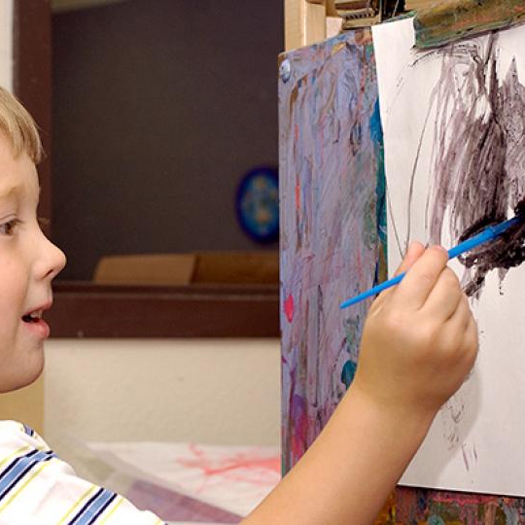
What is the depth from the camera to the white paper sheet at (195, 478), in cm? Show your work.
Opposite edges: (88, 449), (279, 458)
Physical size across the line of sight ≈ 26.0 cm
Size in the image = √((279 - 88)² + (458 - 449)²) = 191 px
Focal length ≈ 1130 px
Depth = focal length × physical size / size in the image = 1130 × 26.0 / 191 = 153.8 cm
